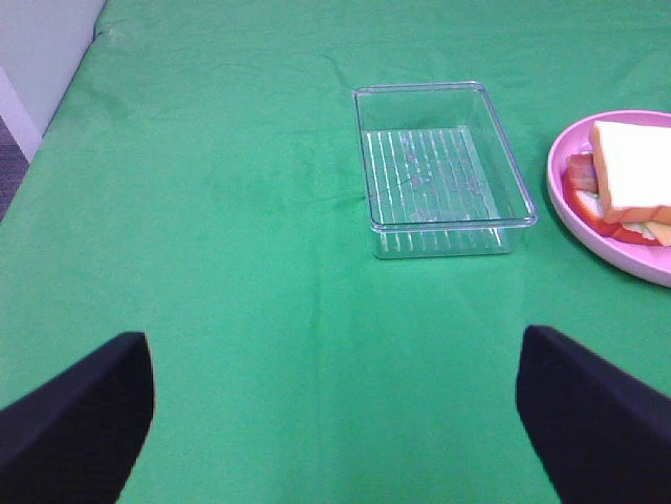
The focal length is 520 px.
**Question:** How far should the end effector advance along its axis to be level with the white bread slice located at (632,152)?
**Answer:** ~35 centimetres

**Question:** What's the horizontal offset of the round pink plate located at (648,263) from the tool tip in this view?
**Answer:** 25 centimetres to the right

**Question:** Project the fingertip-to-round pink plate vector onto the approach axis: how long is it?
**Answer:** ~27 centimetres

